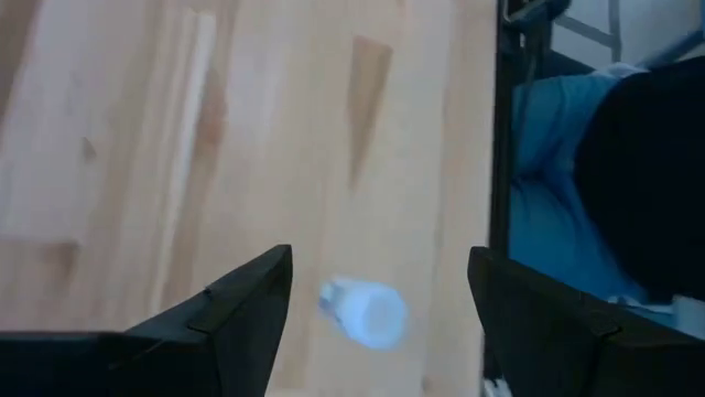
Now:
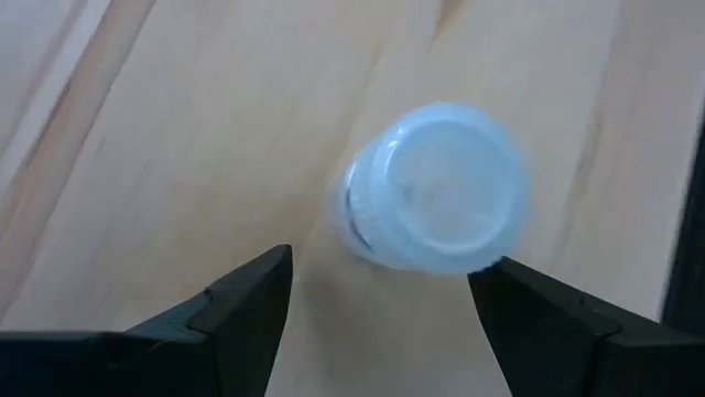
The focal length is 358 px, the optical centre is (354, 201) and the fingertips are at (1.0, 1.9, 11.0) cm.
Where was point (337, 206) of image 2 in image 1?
[326, 309]
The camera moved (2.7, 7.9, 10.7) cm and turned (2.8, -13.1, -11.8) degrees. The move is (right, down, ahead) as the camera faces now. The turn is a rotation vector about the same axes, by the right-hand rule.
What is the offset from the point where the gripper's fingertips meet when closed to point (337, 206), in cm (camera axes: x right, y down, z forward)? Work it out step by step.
Same point in image 1: (326, 309)
Lens distortion: small
Corrected for the turn = (326, 309) rotated by (-2.8, 13.1, 11.8) degrees = (384, 329)
Parallax in y = 329 − 206 = 123 px
Pixels from centre = 329 − 201 = 128 px
Depth = (focal length × move down − pixels from centre × move ahead) ÷ parallax = (358 × 7.9 − 128 × 10.7) ÷ 123 = (2828.2 − 1369.6) ÷ 123 = 1458.6 ÷ 123 = 11.9 cm
Right of the camera = (x − centre x) × depth ÷ focal length = (337 − 354) × 11.9 ÷ 358 = -0.6 cm
Down from the camera = (y − centre y) × depth ÷ focal length = (206 − 201) × 11.9 ÷ 358 = 0.2 cm
From the fingertips = (right, down, depth) − fingertips = (-0.6, 0.2, 11.9) − (1.0, 1.9, 11.0) = (-1.6, -1.7, 0.9) cm
Between the fingers? maybe
